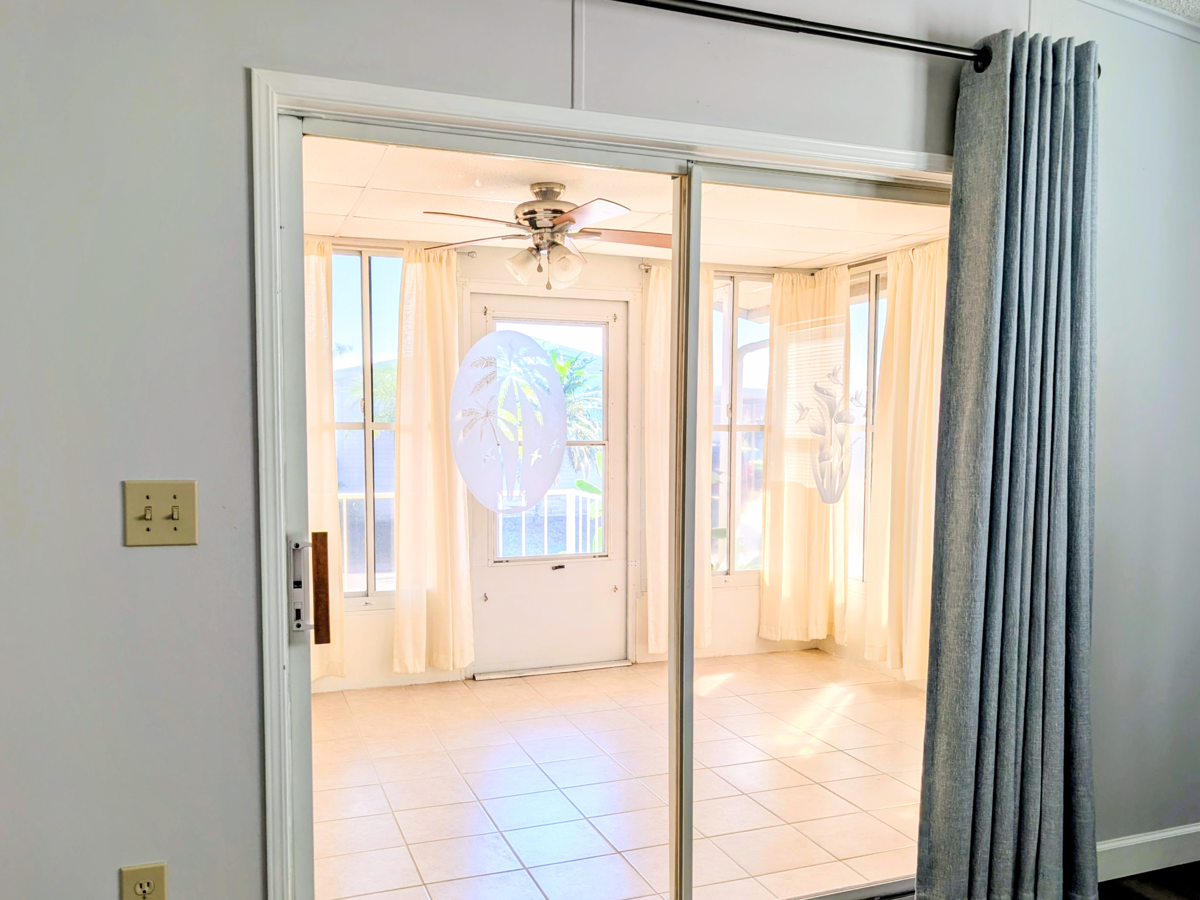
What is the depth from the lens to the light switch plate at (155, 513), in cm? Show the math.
Opposite edges: (124, 513), (196, 513)
Real size across the line of sight: about 13.6 cm
Apparent size = 196 - 124 = 72 px
Focal length: about 960 px
Depth = focal length * real size / apparent size = 960 * 13.6 / 72 = 181.3 cm
